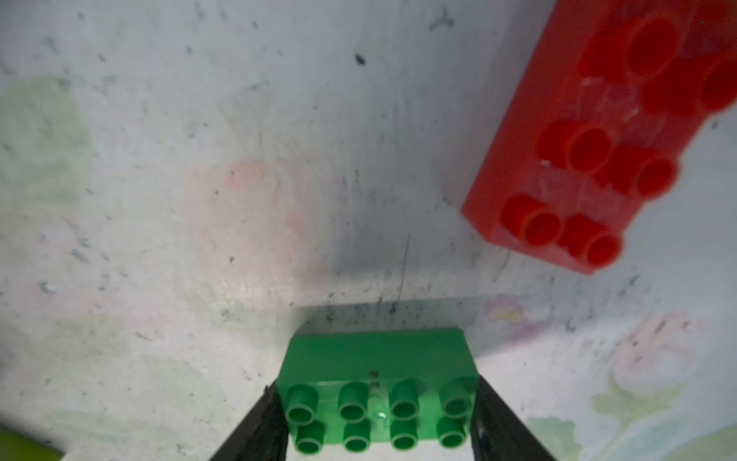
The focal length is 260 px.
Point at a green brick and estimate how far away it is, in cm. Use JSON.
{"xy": [364, 386], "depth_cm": 8.0}
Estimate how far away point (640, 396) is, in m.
0.113
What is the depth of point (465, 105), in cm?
6.7
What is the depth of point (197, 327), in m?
0.097
